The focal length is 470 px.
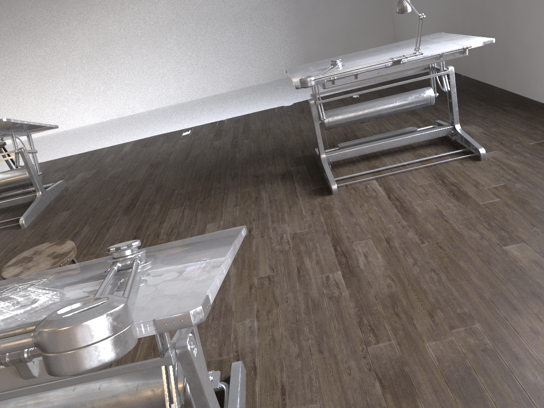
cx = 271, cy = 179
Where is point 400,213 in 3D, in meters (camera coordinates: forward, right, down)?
(2.77, 0.76, 0.20)

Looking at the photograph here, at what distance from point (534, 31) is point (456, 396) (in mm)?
3376

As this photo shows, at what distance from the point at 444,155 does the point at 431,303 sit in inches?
66.0

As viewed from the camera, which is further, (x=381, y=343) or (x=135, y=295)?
(x=381, y=343)

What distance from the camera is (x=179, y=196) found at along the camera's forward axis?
3848mm

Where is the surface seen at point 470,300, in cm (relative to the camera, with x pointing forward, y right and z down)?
(196, 82, 51)

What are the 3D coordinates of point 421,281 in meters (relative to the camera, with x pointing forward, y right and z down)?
(2.15, 0.68, 0.46)

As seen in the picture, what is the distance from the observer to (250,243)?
9.34 ft

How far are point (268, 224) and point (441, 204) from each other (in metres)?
1.06

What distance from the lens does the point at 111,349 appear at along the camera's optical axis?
0.58 m

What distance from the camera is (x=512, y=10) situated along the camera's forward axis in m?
4.11

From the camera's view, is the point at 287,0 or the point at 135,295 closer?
the point at 135,295

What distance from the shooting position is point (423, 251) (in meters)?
2.37

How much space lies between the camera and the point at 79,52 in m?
7.67

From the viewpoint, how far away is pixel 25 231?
3.92m

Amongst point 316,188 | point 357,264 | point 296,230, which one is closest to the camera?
point 357,264

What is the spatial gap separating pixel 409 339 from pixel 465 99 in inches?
132

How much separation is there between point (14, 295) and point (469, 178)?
8.55ft

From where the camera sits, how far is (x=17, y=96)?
787 cm

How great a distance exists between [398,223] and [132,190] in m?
2.56

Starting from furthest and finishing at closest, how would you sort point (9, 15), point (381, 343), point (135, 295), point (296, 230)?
point (9, 15) > point (296, 230) > point (381, 343) > point (135, 295)

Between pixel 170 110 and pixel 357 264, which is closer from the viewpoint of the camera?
pixel 357 264

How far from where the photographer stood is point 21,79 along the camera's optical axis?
25.5 feet
